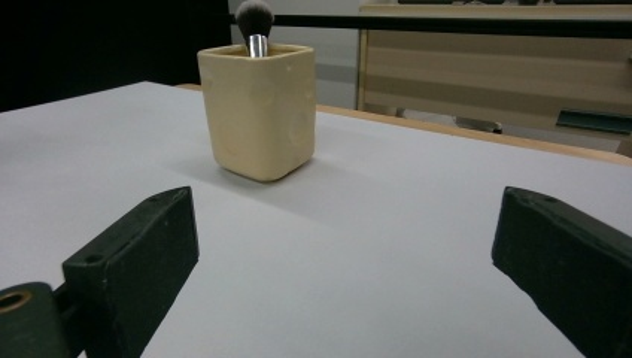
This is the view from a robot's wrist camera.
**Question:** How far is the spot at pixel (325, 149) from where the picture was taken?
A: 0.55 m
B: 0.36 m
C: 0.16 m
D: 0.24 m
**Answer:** B

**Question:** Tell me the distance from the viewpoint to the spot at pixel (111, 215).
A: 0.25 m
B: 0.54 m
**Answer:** A

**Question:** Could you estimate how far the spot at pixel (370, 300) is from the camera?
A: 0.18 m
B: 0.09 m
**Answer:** A

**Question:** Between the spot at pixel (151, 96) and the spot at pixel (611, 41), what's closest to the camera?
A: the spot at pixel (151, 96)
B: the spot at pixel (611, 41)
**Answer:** A

